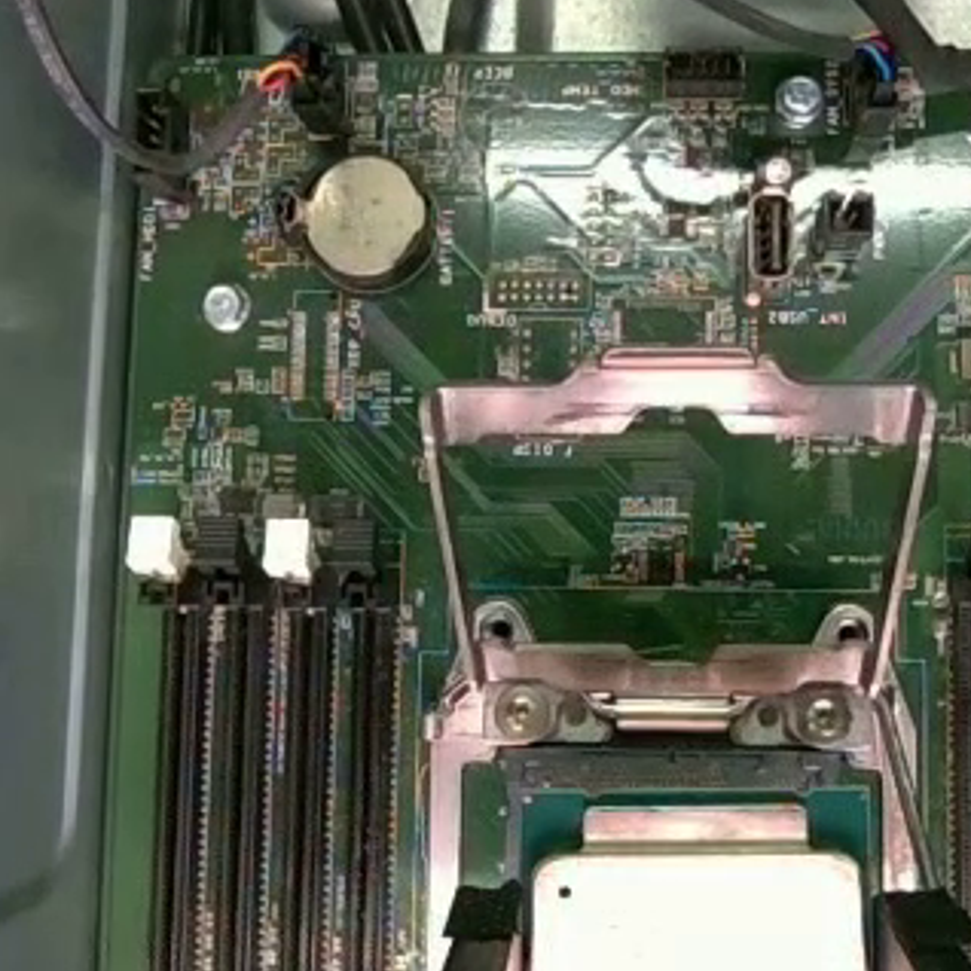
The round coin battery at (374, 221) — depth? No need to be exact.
19 centimetres
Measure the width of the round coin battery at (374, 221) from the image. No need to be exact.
2 centimetres
